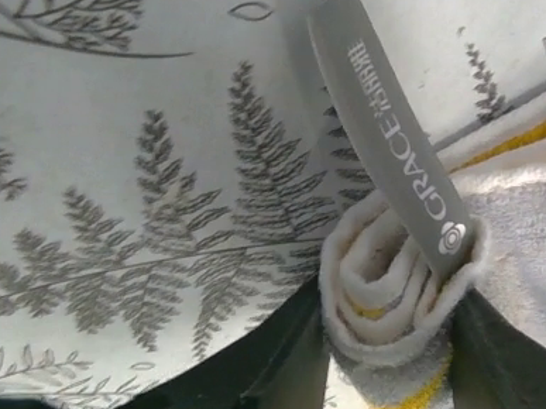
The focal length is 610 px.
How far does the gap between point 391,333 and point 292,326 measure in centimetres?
2.4

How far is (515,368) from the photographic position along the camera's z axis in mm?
83

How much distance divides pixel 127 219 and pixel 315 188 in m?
0.038

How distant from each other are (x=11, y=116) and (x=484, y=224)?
8.7cm

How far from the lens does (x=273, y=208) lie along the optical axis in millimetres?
132

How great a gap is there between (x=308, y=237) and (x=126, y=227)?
3.9 centimetres

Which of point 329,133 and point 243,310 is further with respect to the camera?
point 243,310

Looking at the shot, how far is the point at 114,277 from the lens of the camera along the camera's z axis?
13.3cm

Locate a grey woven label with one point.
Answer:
[398, 155]

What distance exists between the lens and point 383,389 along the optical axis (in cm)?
13.0

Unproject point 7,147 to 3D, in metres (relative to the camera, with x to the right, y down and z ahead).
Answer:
(-0.042, -0.009, 0.110)

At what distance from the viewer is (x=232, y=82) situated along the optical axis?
112 mm

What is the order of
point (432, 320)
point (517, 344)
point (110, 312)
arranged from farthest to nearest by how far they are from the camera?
point (110, 312), point (432, 320), point (517, 344)

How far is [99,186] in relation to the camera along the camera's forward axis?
0.119 metres

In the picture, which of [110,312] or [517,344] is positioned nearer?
[517,344]

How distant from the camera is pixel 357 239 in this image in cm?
13.1

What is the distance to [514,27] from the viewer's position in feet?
0.389

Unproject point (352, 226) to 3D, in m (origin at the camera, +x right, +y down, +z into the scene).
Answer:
(0.018, 0.005, 0.132)
